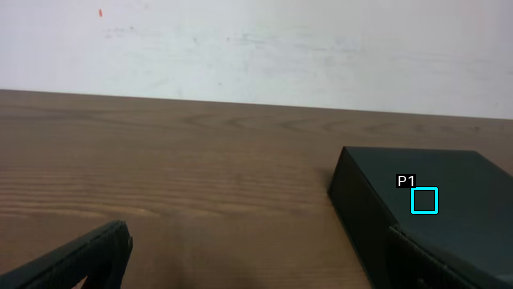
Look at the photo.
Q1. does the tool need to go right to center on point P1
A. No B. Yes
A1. B. Yes

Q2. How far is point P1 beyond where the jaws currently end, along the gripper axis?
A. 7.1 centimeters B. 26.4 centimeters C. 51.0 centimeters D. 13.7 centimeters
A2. D. 13.7 centimeters

